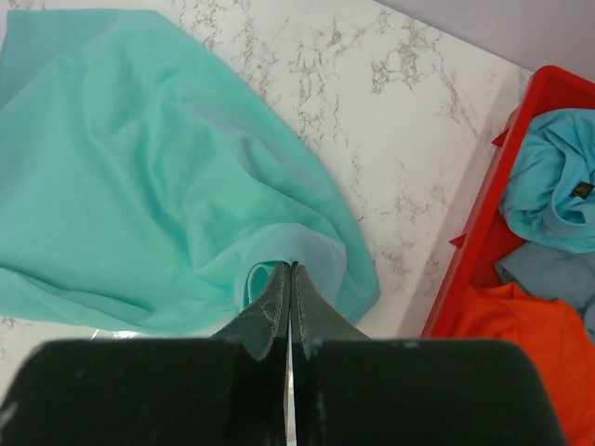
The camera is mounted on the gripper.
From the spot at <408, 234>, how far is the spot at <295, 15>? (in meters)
about 0.333 metres
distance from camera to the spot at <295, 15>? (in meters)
about 0.493 metres
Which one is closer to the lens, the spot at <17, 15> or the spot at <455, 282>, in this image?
the spot at <455, 282>
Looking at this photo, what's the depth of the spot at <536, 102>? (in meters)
about 0.423 metres
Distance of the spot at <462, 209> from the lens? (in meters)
about 0.436 metres
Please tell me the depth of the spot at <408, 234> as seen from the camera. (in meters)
about 0.424 metres
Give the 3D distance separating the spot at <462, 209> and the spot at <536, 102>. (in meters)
about 0.151 metres
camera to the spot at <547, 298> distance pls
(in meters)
about 0.388 metres
